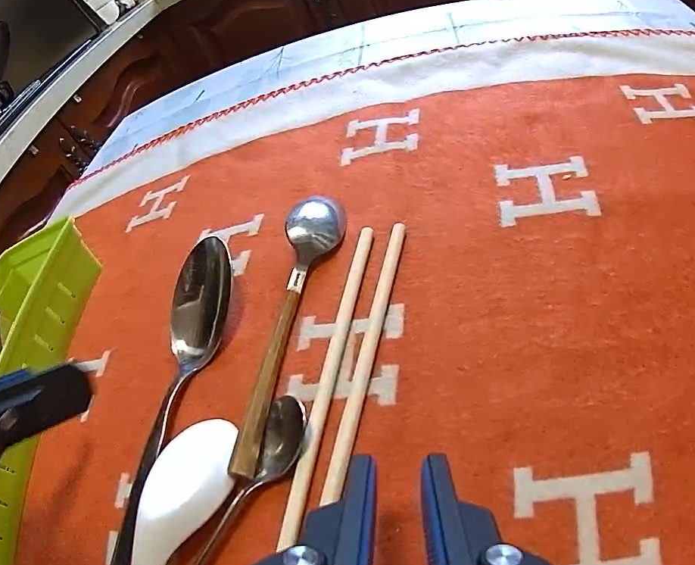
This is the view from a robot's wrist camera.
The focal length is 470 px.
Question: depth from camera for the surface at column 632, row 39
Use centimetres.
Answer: 26.8

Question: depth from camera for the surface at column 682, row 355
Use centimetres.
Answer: 13.1

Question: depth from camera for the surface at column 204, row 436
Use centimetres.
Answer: 17.5

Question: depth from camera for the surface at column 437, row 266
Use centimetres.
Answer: 19.4

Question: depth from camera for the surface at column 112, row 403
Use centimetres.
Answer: 21.9

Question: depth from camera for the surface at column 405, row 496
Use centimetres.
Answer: 13.9

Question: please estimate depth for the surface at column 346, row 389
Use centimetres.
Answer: 17.3

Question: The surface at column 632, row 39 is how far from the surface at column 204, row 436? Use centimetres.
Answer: 37.9

